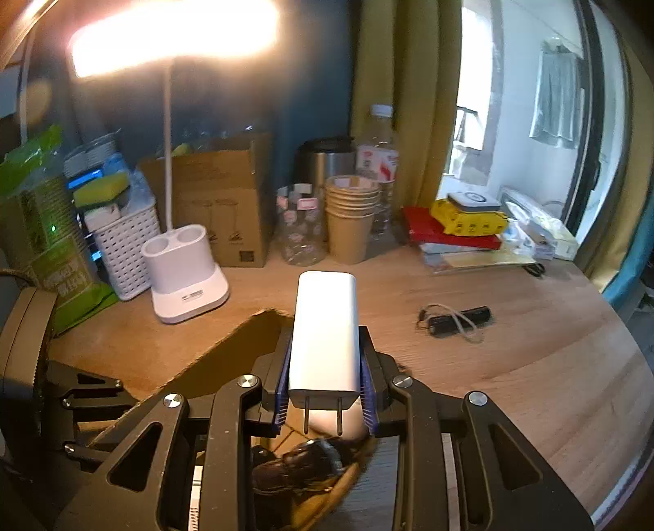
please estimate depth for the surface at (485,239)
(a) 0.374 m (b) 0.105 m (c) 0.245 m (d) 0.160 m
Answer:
(a)
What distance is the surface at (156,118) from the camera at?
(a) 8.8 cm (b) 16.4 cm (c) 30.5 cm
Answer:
(c)
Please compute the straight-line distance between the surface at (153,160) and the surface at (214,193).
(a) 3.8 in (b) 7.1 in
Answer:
(a)
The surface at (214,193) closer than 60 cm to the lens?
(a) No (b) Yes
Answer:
(b)
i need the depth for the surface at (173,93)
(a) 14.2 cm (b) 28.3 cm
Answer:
(b)
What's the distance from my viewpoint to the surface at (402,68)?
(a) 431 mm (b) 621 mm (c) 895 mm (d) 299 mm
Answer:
(d)
